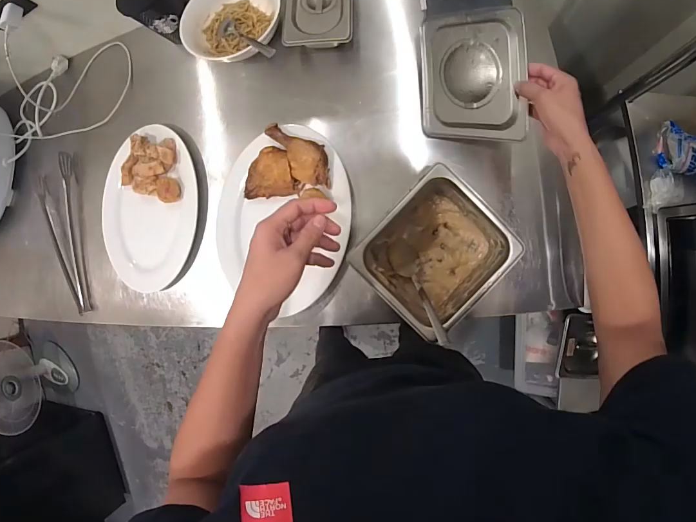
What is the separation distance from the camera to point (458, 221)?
1.835 ft

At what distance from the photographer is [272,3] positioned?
0.543m

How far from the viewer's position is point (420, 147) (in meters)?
2.976

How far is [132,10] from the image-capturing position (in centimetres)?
46.0

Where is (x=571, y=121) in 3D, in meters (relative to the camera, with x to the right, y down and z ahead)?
(0.243, -0.148, 0.359)

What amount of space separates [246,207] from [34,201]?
532mm

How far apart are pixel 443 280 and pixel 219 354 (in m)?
0.338

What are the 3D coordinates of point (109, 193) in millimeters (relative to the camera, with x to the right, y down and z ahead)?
(-437, -123, 624)

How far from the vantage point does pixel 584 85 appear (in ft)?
3.436

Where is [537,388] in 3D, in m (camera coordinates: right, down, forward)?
(0.572, 0.385, 1.050)

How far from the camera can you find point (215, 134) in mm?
3924

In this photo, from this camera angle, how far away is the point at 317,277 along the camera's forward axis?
57.3 centimetres

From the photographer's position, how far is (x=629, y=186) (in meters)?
0.604

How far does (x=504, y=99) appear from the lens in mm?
431
